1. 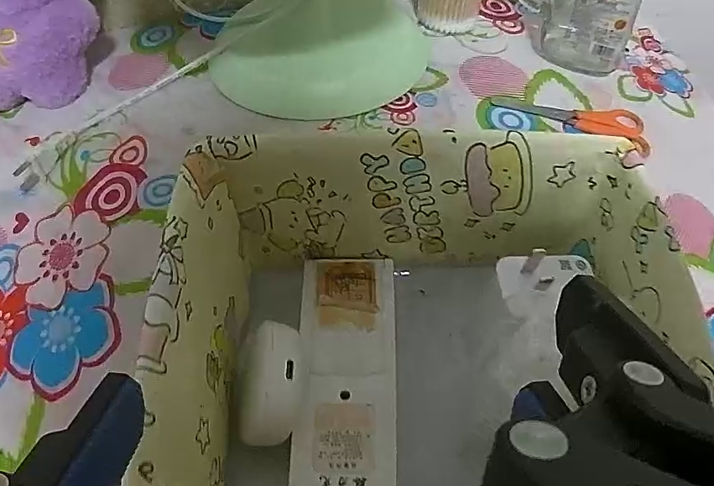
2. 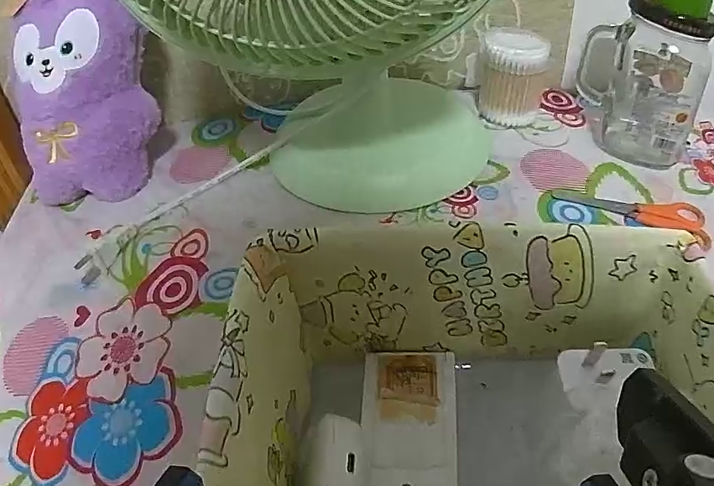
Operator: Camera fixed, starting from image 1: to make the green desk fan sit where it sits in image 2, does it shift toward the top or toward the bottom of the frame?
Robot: toward the bottom
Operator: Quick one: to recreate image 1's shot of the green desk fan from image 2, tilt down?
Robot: yes
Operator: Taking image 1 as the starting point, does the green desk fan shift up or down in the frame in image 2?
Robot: down
